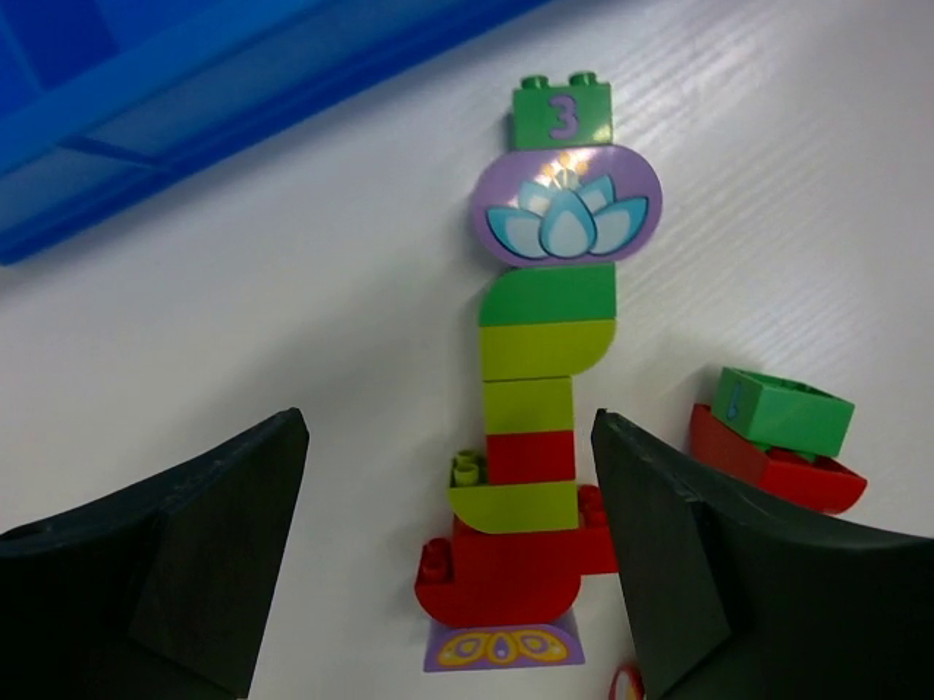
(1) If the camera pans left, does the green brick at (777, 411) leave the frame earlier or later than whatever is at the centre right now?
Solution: earlier
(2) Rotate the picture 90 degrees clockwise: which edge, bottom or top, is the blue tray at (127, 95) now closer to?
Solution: top
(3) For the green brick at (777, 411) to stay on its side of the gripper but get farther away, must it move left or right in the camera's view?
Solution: right
